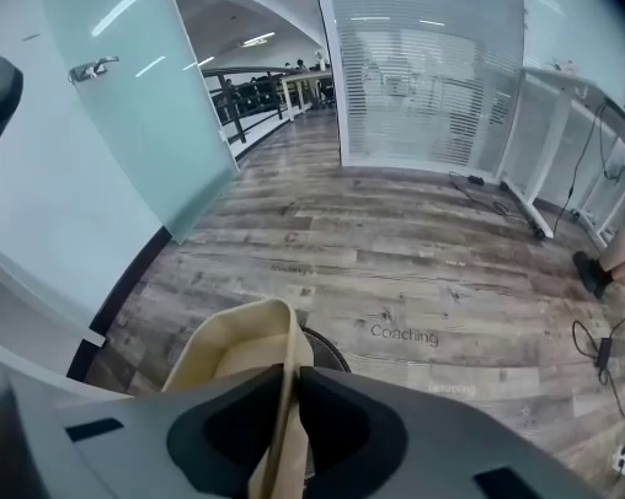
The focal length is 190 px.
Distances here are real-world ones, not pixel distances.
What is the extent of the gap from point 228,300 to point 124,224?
0.824m

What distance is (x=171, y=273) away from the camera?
85.7 cm

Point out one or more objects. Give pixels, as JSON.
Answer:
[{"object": "container", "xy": [244, 347]}]

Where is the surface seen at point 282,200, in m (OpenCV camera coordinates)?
(-0.190, -0.317, 1.198)

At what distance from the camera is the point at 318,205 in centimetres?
109.6

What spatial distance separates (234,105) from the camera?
6.971 ft

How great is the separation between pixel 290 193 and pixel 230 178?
0.761 m

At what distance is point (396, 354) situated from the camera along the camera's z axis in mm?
492

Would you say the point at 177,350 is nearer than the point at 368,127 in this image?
Yes

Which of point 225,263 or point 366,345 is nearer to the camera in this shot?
point 366,345

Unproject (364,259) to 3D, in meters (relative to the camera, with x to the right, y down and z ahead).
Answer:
(0.215, 0.041, 0.768)

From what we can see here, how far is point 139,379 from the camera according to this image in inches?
17.71

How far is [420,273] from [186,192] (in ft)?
4.728

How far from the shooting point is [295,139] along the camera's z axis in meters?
2.364

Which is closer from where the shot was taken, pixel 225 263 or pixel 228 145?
pixel 225 263

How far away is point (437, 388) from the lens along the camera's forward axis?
1.313 feet

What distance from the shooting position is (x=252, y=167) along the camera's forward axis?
5.864 feet

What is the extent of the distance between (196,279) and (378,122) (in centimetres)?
151.5
